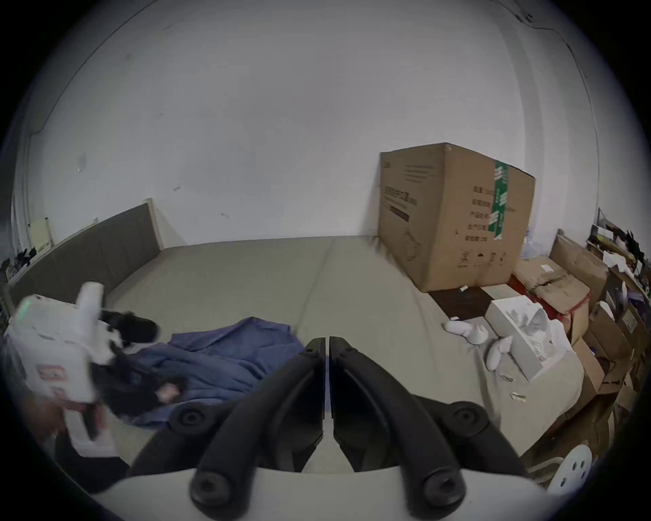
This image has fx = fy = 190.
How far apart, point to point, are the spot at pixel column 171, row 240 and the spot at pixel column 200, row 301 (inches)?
34.8 in.
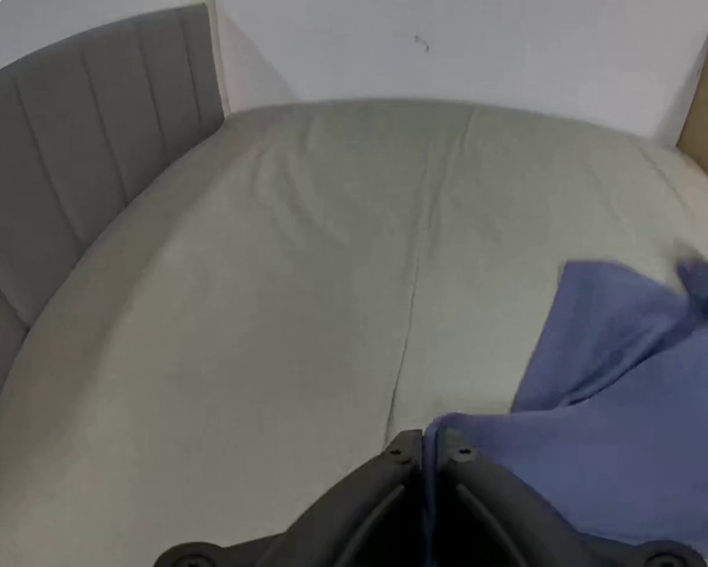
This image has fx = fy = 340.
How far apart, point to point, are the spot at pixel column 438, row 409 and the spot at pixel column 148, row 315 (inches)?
13.0 in.
